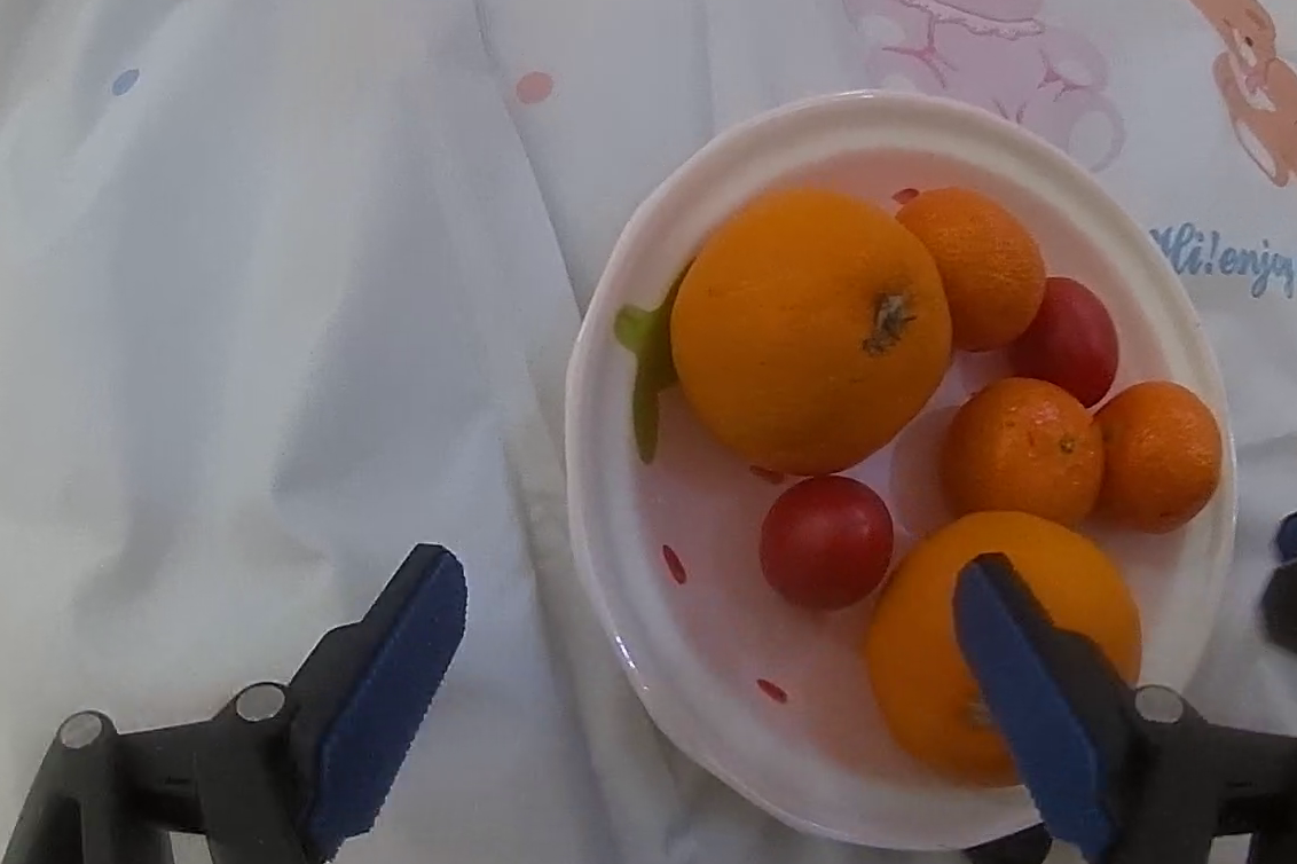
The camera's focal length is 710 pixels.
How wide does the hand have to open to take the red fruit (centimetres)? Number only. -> 3.1
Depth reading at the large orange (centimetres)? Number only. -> 12.6
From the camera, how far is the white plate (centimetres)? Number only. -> 15.1
